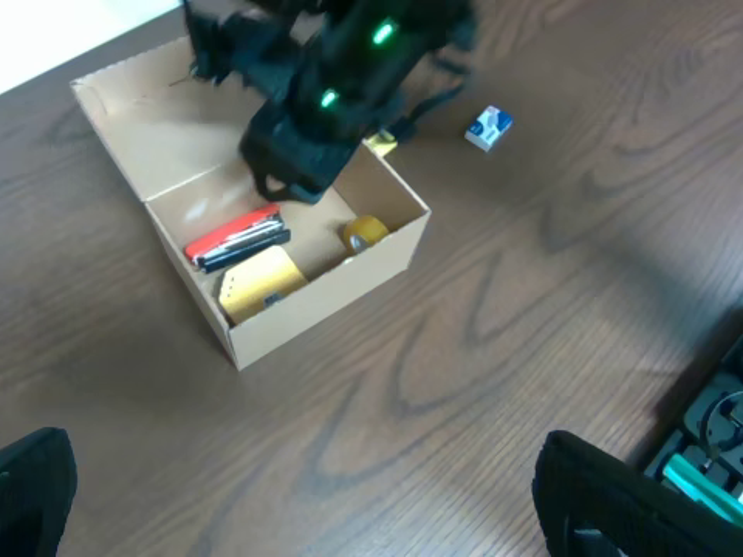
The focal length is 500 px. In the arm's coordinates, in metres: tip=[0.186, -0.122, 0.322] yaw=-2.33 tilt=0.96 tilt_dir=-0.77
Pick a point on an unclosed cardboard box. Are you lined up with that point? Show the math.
Unclosed cardboard box: at (167, 118)
Going straight down, the gripper lands at: (291, 530)
Gap right in the image ≈ -0.125 m
Gap up in the image ≈ 0.351 m
Image right, in the arm's axes = (cos(yaw), sin(yaw)) = (cos(-2.33), sin(-2.33)) = (-0.688, -0.725)
Image up, in the arm's axes = (-sin(yaw), cos(yaw)) = (0.725, -0.688)
Move = gap right * image right + gap up * image up = -0.125 * (-0.688, -0.725) + 0.351 * (0.725, -0.688) = (0.340, -0.151) m
Goal = tip + move = (0.186, -0.122) + (0.340, -0.151) = (0.526, -0.273) m
Distance to move = sqrt(0.340^2 + (-0.151)^2) = 0.372 m
Lined up (within 0.02 m)? 0.372 >= 0.02, so no
